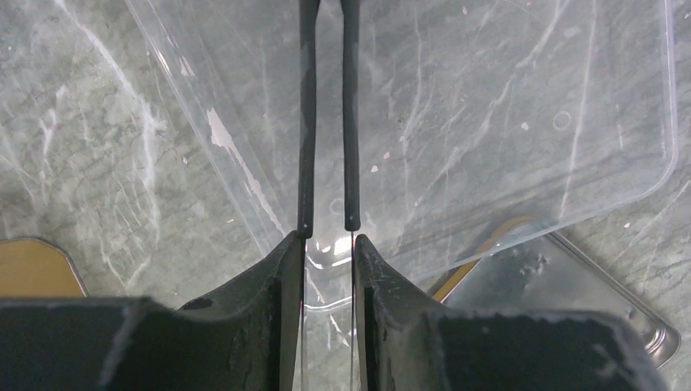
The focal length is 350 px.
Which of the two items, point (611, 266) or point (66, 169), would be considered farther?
point (611, 266)

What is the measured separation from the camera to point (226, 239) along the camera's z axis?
0.222 metres

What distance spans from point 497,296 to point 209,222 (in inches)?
7.98

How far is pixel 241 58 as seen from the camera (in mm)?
186

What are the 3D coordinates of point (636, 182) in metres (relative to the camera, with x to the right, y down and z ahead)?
(0.190, -0.010, 0.226)

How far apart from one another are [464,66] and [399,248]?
0.382ft

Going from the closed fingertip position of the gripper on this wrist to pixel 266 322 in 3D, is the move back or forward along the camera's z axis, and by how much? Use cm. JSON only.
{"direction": "back", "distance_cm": 7.1}

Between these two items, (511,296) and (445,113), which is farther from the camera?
(511,296)

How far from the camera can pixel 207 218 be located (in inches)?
8.51

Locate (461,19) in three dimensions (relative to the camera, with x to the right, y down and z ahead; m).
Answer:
(0.062, -0.095, 0.186)

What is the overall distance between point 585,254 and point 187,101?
0.275m

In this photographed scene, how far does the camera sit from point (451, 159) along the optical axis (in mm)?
213

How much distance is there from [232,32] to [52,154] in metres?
0.125

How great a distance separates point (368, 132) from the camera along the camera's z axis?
20.4 centimetres

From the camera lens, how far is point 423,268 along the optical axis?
0.781 feet

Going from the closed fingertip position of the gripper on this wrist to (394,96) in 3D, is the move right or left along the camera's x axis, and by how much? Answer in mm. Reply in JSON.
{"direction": "right", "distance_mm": 34}

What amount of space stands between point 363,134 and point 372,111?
0.014m

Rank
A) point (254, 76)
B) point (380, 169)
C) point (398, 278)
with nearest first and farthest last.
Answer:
point (398, 278) < point (254, 76) < point (380, 169)

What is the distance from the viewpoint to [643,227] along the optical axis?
238 mm

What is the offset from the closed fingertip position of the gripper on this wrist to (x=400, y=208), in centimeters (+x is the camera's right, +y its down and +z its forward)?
(4.1, -1.1, 7.3)

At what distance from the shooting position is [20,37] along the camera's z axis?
17.6 centimetres

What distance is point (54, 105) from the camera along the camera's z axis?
0.618ft

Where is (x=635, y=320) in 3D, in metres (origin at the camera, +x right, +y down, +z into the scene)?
(0.221, 0.093, 0.264)

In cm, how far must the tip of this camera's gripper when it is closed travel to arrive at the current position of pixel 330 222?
7.3

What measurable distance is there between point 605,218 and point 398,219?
14.1 cm

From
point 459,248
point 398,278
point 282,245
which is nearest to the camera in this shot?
point 398,278
